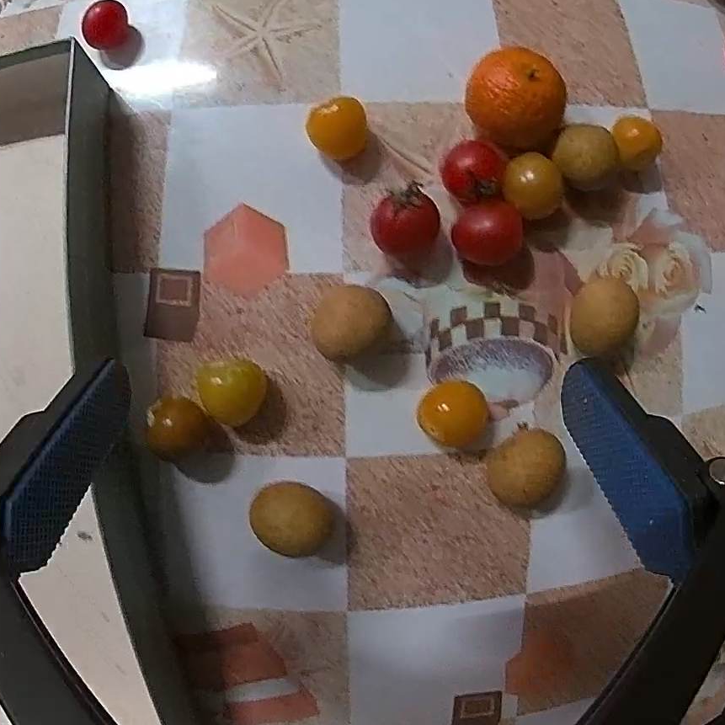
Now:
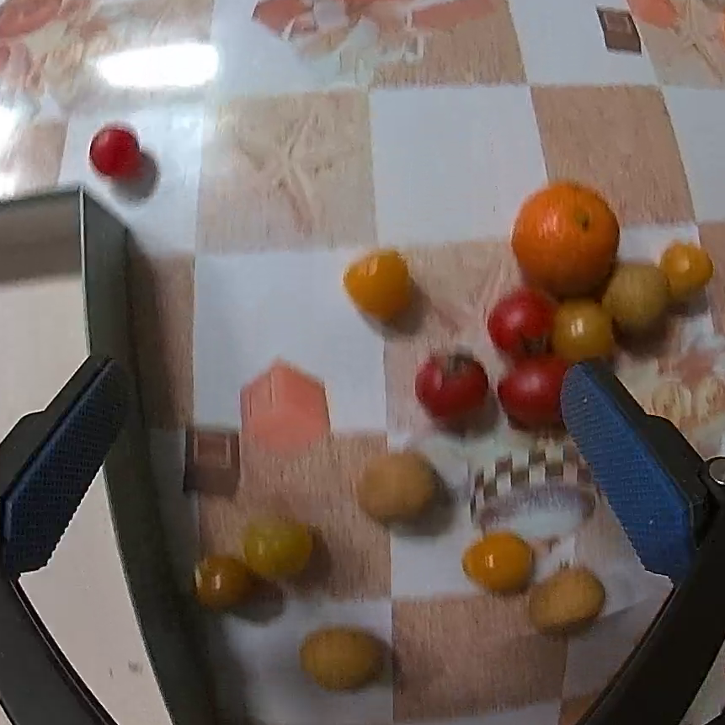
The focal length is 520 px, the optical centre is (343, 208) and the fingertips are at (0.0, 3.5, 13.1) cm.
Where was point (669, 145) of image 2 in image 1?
[622, 40]
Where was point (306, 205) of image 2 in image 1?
[276, 66]
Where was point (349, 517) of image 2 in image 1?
[303, 360]
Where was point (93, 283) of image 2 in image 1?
[75, 136]
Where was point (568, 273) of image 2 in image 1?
[516, 121]
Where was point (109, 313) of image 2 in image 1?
[88, 165]
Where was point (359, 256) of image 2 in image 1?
[321, 102]
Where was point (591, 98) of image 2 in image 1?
out of view
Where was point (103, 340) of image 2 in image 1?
[80, 190]
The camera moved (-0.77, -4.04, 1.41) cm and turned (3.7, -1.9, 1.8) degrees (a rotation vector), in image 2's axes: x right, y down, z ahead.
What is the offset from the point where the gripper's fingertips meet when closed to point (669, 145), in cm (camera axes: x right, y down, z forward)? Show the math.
In image 1: (622, 40)
Lens distortion: too large to triangulate
Depth ≈ 18.6 cm
Right of the camera ≈ 13.7 cm
Down from the camera ≈ -2.7 cm
Offset = (right, down, depth) − fingertips = (13.7, -2.7, 18.6) − (0.0, 3.5, 13.1) = (13.7, -6.2, 5.5) cm
Between the fingers? no
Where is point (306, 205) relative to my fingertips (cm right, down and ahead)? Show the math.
In image 1: (276, 66)
Lens distortion: small
Corrected for the turn = (276, 66) rotated by (-3.7, 1.9, -1.8) degrees = (291, 104)
Disparity in y = 104 − 205 = -101 px
Pixels from centre = 104 − 208 = -104 px
Depth = (focal length × move down − pixels from centre × move ahead) ÷ disparity = (520 × (-4.04) − (-104) × 1.41) ÷ (-101) = (-2100.8 − (-146.64)) ÷ (-101) = -1954.16 ÷ (-101) = 19.3 cm
Right of the camera = (x − centre x) × depth ÷ focal length = (306 − 343) × 19.3 ÷ 520 = -1.4 cm
Down from the camera = (y − centre y) × depth ÷ focal length = (205 − 208) × 19.3 ÷ 520 = -0.1 cm
Offset = (right, down, depth) − fingertips = (-1.4, -0.1, 19.3) − (0.0, 3.5, 13.1) = (-1.4, -3.6, 6.2) cm
Between the fingers? no
